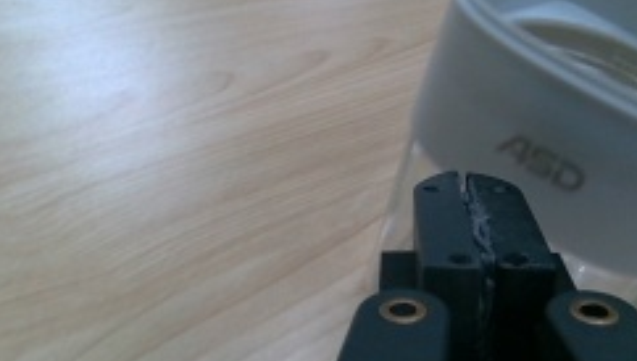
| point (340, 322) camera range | 0.174 m. |
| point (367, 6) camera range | 0.321 m. |
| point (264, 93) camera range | 0.252 m. |
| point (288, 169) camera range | 0.220 m. |
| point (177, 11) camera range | 0.289 m. |
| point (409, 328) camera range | 0.071 m. |
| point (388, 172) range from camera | 0.226 m. |
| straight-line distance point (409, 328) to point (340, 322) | 0.107 m. |
